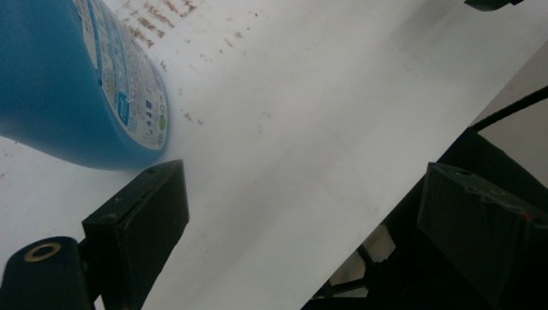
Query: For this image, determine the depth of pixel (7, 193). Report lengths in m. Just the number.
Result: 0.20
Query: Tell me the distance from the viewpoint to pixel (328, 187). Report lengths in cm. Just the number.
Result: 22
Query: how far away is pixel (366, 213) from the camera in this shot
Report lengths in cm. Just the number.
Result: 22
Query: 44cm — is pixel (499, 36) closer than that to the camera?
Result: Yep
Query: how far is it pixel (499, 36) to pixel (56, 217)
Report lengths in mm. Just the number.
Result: 386
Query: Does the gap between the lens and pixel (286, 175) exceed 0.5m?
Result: Nope
